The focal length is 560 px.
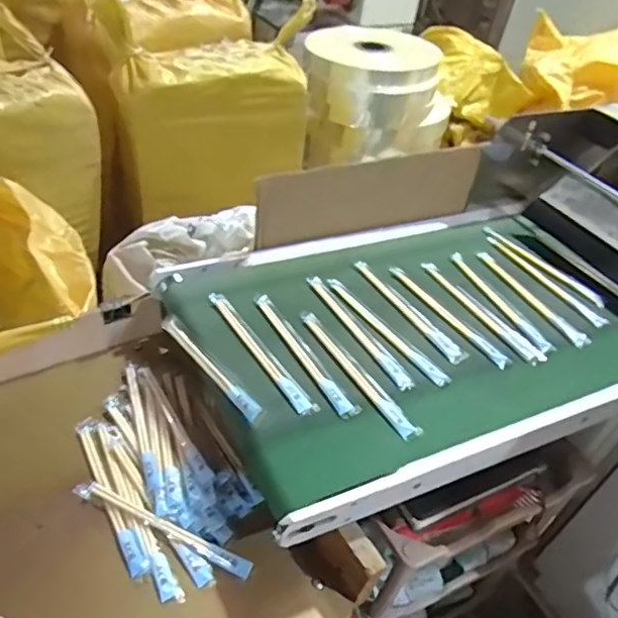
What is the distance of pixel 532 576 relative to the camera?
1.02 metres

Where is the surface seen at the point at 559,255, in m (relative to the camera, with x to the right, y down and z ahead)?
(0.396, -0.081, 0.944)

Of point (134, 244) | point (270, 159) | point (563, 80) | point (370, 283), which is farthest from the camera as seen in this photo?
point (563, 80)

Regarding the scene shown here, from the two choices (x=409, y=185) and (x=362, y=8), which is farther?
(x=362, y=8)

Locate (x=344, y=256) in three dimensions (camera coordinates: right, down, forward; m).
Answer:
(0.052, -0.076, 0.864)

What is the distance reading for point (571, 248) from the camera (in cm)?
94.2

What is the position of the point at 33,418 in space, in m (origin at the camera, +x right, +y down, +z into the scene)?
(-0.360, 0.143, 0.704)

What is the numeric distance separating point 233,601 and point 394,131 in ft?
4.79

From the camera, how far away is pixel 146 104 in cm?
115.1

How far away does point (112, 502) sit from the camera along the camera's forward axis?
0.62 meters

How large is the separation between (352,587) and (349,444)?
147mm

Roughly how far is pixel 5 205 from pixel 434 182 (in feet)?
2.29

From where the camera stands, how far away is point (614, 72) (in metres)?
1.87

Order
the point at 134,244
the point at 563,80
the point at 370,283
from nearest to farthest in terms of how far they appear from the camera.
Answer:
1. the point at 370,283
2. the point at 134,244
3. the point at 563,80

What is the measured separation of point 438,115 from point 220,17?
0.71 metres

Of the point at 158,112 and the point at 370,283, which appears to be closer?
the point at 370,283

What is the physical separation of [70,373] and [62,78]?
63.6 cm

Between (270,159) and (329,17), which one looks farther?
(329,17)

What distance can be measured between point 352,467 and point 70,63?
1.35 m

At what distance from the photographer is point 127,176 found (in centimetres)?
148.7

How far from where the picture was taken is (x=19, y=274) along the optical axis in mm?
969

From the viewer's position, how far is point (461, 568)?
0.88 m

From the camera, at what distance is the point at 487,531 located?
741 mm
